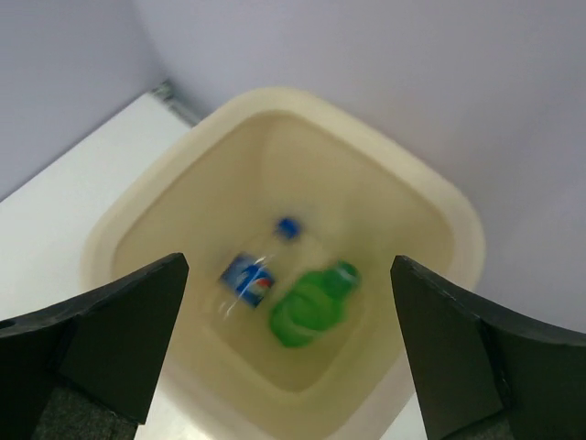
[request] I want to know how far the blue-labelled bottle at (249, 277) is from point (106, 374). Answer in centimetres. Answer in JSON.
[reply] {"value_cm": 34.0}
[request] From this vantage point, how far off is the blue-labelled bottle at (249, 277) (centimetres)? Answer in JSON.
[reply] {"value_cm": 43.0}
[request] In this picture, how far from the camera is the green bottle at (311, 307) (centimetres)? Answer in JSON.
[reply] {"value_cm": 40.6}
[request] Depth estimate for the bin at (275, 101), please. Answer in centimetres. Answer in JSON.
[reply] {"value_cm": 26.1}
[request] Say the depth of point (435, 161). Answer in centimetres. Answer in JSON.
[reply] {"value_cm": 30.9}
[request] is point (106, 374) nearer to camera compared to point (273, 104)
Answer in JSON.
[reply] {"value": true}
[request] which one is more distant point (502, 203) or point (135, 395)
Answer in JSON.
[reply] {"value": "point (502, 203)"}
